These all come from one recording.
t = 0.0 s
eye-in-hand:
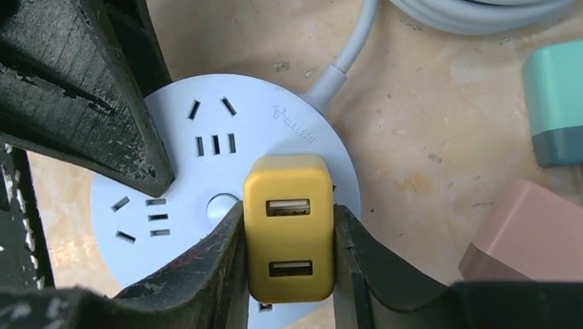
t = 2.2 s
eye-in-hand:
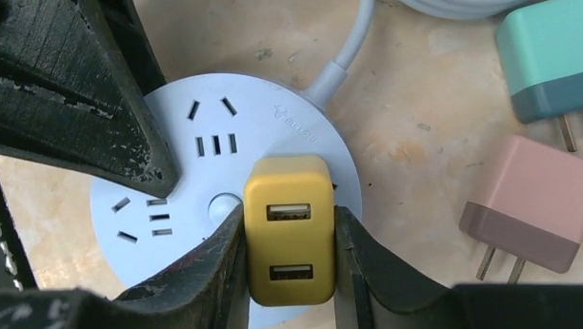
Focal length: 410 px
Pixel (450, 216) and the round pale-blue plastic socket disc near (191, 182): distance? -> Approximately 115 millimeters
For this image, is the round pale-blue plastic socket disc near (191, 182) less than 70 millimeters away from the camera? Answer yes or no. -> No
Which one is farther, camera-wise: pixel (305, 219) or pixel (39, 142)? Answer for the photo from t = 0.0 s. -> Pixel (39, 142)
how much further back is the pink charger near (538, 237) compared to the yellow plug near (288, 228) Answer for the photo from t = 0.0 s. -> Approximately 22 millimeters
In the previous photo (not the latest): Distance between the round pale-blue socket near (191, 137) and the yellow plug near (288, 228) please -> Approximately 60 millimeters
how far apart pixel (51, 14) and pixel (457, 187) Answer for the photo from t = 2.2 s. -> Approximately 169 millimeters
